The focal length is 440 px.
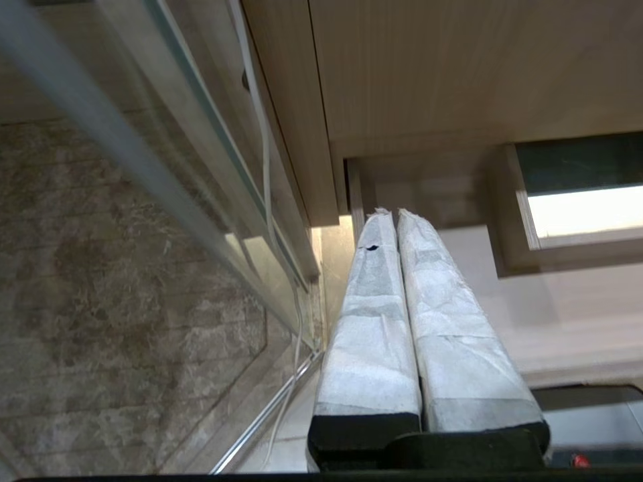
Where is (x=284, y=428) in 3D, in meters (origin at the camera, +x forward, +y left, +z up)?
(0.906, 0.078, -0.394)

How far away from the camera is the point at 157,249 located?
3.488 feet

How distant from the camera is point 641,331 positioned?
2.243 ft

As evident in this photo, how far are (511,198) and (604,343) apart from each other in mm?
294

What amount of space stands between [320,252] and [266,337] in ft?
0.753

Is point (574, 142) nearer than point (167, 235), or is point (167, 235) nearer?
point (574, 142)

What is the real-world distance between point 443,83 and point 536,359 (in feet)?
1.558

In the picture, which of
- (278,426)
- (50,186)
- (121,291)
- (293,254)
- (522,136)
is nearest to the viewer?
(522,136)

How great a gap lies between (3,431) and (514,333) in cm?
105.3

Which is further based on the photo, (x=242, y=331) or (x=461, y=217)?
(x=242, y=331)

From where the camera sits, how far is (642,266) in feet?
2.359

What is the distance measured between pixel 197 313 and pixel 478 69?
2.563 ft

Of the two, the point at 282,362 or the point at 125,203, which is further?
the point at 125,203

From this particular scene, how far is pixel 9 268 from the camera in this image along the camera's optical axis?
1.079m

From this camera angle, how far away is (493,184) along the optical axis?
757mm

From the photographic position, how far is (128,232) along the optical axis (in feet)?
3.559

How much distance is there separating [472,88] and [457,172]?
0.979 feet

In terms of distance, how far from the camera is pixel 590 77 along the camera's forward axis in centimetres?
50.0

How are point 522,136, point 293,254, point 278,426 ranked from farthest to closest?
point 278,426 > point 293,254 > point 522,136

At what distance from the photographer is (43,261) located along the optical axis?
1.077 meters

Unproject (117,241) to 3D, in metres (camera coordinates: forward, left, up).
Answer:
(1.078, 0.491, -0.002)

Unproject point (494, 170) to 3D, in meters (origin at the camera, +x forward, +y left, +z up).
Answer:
(0.744, -0.307, 0.125)

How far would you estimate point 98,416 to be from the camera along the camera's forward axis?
3.066 ft
